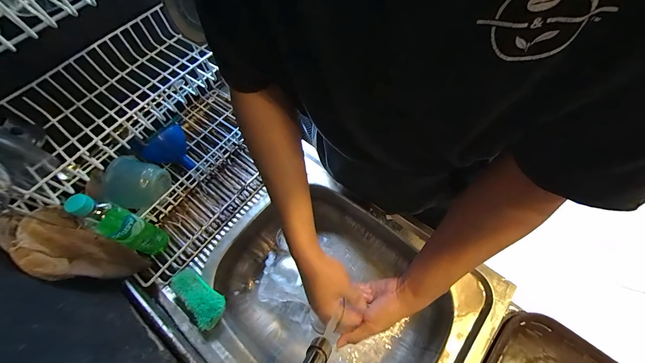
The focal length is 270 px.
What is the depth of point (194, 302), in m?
0.526
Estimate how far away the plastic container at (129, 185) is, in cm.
56.2
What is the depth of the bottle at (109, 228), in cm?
49.8
